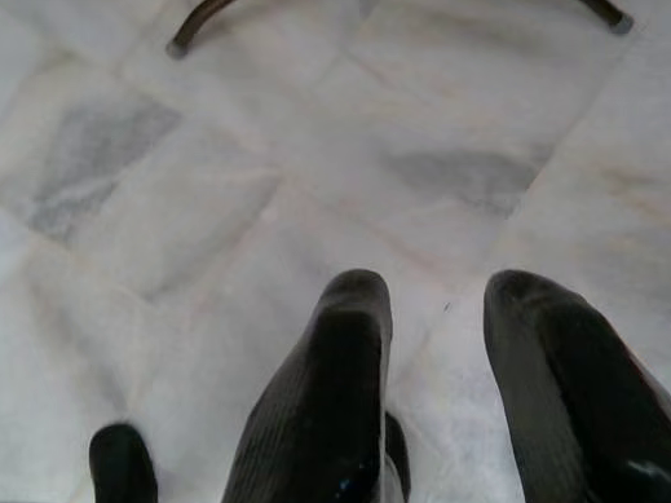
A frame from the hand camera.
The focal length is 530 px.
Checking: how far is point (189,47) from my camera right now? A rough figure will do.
818 mm
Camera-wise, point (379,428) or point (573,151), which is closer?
Point (379,428)
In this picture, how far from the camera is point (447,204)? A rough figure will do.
683 mm
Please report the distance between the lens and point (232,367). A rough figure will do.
671 mm
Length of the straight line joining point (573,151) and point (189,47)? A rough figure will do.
587 mm
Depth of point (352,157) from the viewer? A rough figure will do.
719 mm
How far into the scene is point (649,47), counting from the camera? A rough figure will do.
711 mm
